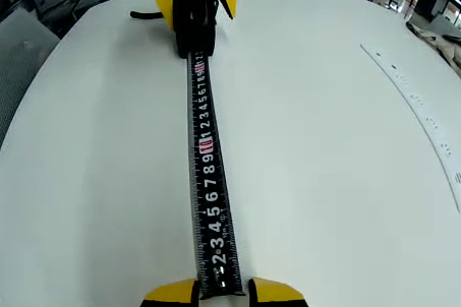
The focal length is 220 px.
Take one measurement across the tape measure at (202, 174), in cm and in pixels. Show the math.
Physical span ≈ 2.4 cm
Edge pixels: (190, 176), (223, 171)
Span in pixels = √((223 - 190)² + (176 - 171)²) = 33 px
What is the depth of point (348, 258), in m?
0.131
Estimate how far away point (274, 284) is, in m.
0.097
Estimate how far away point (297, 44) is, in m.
0.239
